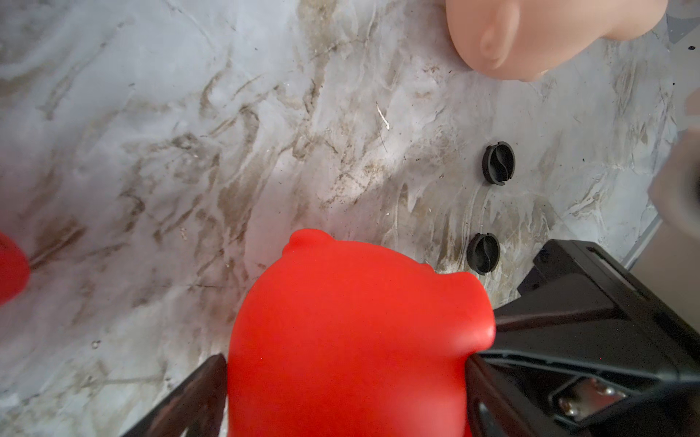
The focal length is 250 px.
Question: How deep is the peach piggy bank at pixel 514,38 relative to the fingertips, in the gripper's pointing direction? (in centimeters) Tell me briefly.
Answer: About 10.7cm.

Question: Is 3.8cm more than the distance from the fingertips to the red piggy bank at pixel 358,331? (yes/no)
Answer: yes

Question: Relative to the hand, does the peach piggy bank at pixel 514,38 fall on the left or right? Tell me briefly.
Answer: Going by the photo, right.

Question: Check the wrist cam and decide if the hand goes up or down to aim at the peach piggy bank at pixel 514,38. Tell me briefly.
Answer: Up.

